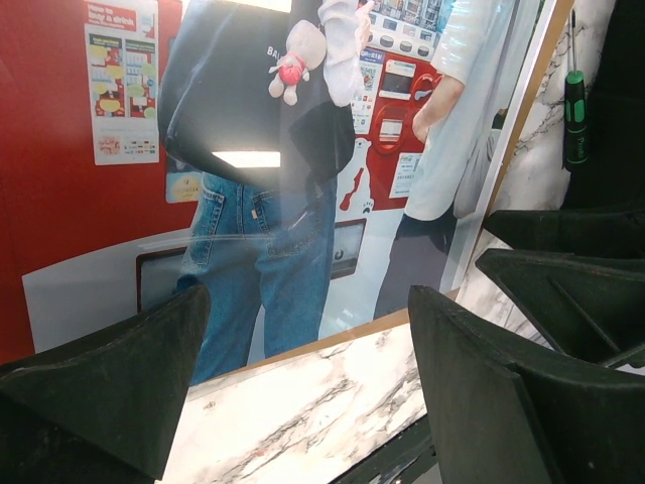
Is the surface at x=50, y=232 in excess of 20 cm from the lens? No.
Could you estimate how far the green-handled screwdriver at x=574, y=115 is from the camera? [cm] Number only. 30.1
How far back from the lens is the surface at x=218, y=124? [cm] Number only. 12.9
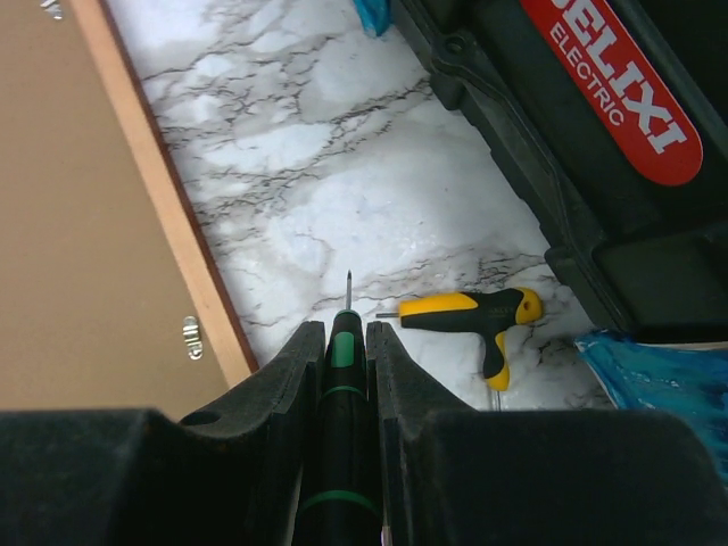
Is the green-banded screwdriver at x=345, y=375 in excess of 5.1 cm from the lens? Yes.
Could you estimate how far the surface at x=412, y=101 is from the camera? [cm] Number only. 26.1
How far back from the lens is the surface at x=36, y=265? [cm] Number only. 25.1
